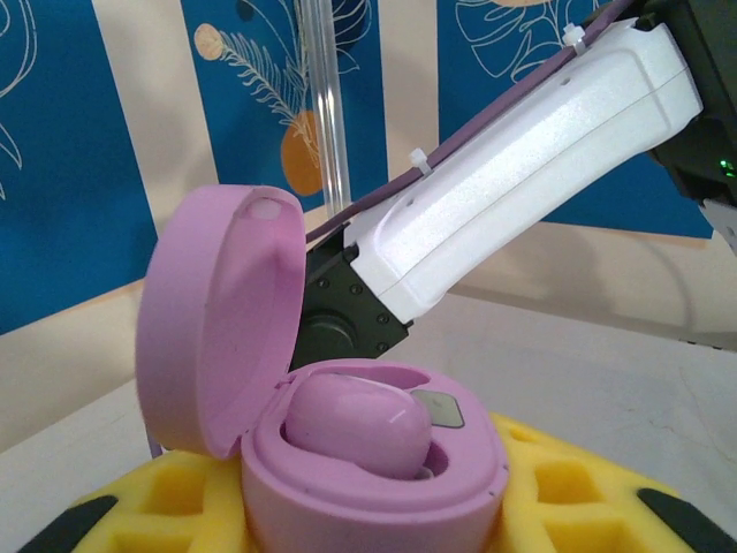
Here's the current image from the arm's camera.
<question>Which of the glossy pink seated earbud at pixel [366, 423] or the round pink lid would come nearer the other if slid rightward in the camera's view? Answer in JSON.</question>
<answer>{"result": "the round pink lid"}</answer>
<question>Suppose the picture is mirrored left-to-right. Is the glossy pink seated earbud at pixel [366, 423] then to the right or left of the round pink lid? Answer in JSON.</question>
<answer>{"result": "left"}</answer>
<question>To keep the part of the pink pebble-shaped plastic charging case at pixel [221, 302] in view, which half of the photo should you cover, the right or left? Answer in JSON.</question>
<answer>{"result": "right"}</answer>
